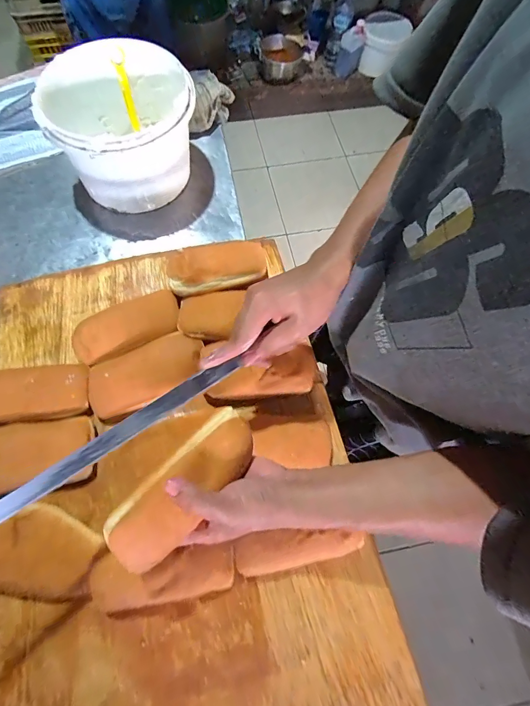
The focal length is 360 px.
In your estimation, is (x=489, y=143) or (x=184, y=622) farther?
(x=184, y=622)

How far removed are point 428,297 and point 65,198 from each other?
606 millimetres

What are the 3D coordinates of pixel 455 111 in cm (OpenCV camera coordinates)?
(13.0, -17.0, 24.0)

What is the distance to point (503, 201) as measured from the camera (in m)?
0.217

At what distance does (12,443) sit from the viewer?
16.77 inches

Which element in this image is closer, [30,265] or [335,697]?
[335,697]

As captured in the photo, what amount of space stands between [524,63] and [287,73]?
171.9 centimetres

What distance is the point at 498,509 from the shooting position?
0.325m

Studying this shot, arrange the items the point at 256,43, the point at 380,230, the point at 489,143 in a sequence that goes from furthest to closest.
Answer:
the point at 256,43 → the point at 380,230 → the point at 489,143

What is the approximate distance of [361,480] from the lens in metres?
0.371

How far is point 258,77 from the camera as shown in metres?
1.468

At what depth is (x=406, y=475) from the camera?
36.5 cm

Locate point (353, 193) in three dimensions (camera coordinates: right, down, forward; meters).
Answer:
(0.441, -0.845, 1.803)

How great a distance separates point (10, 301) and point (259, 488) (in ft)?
1.508

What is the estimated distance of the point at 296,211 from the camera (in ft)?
5.940

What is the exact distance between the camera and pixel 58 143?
44.0 centimetres

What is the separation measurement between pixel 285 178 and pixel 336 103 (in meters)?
0.464

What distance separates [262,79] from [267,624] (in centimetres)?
185.4

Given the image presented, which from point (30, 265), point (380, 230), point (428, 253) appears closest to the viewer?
point (428, 253)

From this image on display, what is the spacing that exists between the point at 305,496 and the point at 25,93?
0.833 meters

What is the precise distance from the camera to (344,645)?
45.5 centimetres

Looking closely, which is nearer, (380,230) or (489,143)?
(489,143)

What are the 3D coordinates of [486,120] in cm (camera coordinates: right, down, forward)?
(13.8, -15.0, 22.3)
